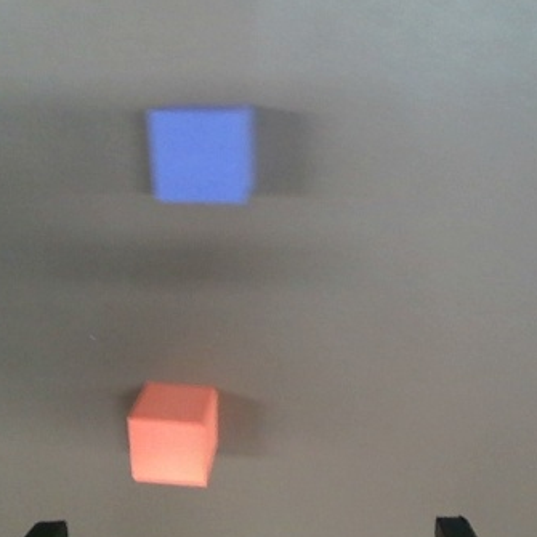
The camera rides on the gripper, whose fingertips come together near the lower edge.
Of the orange block located at 173,417 and the blue block located at 202,145, the fingers are closer to the blue block.
